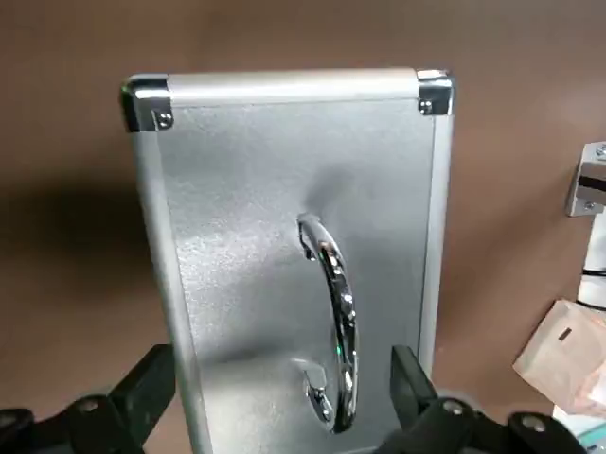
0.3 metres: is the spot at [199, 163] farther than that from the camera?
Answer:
No
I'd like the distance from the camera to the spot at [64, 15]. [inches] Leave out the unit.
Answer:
10.5
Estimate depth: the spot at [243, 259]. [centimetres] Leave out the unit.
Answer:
18.3
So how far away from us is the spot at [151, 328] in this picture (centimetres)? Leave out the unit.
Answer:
36.0
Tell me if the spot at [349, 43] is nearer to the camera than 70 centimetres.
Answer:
Yes
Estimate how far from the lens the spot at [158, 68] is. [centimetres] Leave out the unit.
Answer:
28.7
